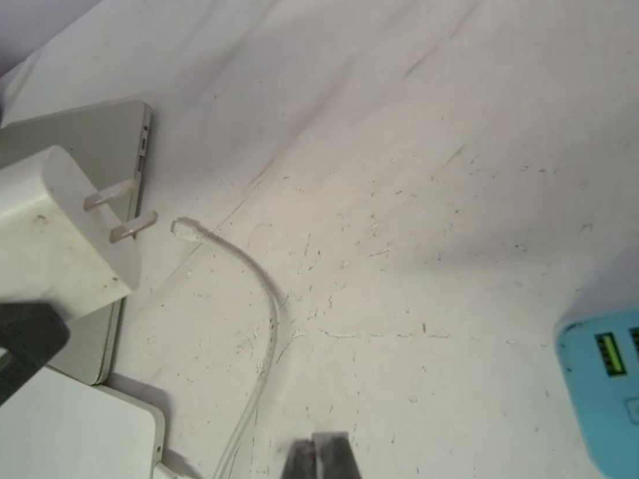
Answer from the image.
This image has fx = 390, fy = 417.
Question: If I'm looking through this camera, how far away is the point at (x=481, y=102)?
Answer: 19.0 cm

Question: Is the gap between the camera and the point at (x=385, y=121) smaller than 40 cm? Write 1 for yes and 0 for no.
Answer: 1

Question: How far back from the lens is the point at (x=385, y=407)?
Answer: 19.2 cm

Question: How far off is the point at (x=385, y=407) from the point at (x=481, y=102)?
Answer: 14.6 cm

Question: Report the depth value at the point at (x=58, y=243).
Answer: 11.3 cm

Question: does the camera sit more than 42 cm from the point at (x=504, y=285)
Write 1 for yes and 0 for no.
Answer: 0

